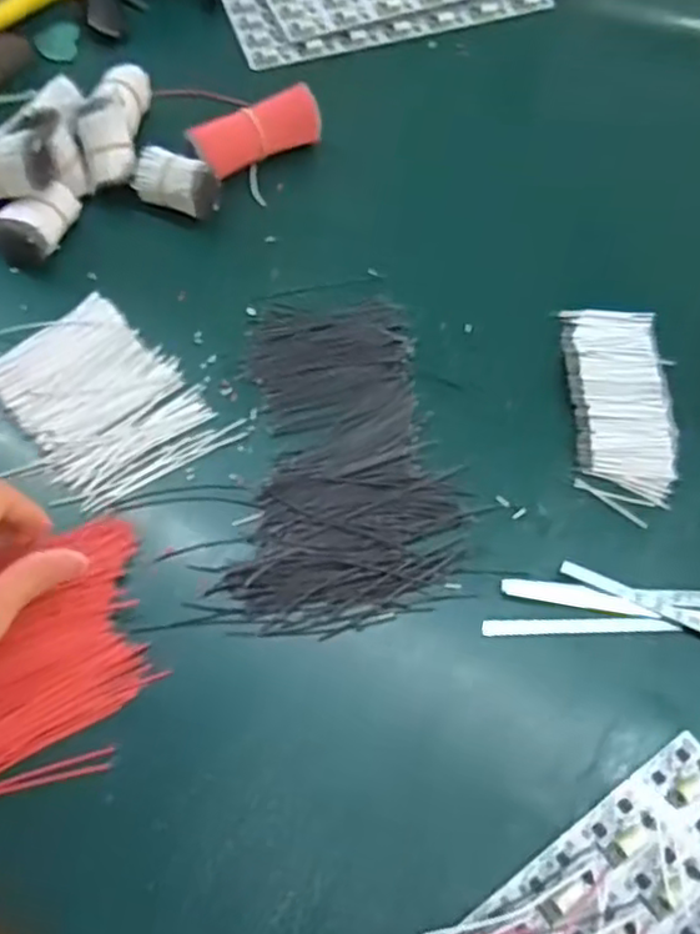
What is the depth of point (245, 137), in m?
0.503
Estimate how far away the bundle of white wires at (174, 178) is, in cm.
49.6
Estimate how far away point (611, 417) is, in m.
0.408
